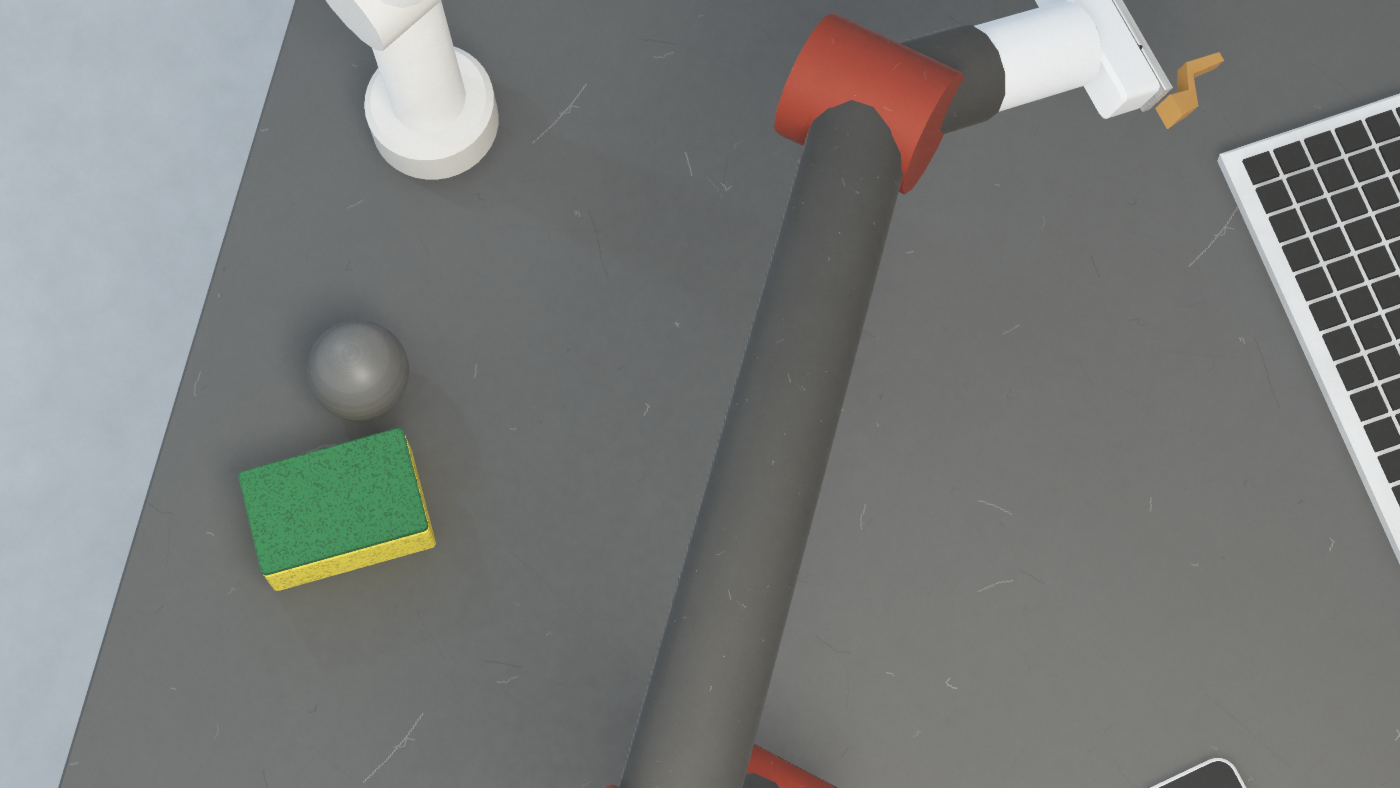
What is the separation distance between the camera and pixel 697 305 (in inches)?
61.56

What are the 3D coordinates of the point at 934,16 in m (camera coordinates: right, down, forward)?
(0.139, -0.224, 1.620)

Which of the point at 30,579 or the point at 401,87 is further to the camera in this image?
the point at 30,579

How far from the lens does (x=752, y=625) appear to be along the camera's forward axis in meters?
1.193

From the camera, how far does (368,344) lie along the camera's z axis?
1505 mm

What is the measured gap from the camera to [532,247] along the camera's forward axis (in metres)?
1.580

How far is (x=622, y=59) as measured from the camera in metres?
1.618

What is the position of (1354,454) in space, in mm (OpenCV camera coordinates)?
(362, 33, 1509)

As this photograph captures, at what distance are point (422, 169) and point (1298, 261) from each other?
50.3 centimetres

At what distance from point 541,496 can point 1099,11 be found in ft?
1.331

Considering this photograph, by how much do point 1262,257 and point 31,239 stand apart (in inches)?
54.57

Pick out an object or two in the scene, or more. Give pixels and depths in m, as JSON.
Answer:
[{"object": "sponge", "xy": [336, 509], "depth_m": 1.490}]

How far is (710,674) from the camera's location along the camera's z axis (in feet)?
3.856

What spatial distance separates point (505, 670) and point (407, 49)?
0.342 metres

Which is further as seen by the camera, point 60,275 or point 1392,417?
point 60,275

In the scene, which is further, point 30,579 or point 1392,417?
point 30,579

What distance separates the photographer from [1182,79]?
4.852ft

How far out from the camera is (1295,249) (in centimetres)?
154.3
